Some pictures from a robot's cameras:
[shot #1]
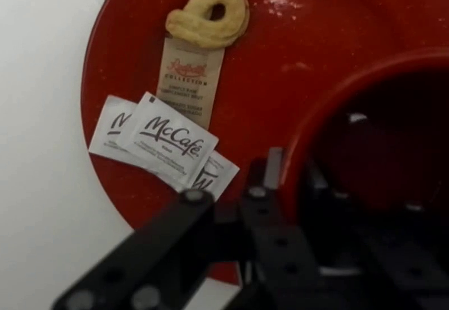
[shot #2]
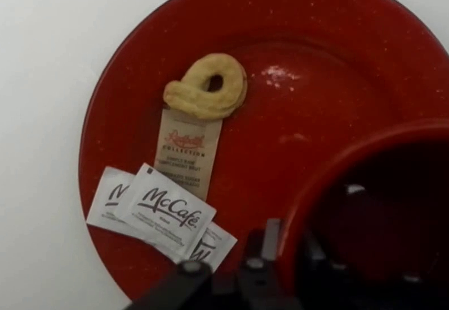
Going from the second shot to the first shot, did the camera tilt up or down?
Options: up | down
down
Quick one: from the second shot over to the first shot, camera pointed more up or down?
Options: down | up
down
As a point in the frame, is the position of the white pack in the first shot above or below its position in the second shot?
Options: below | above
above
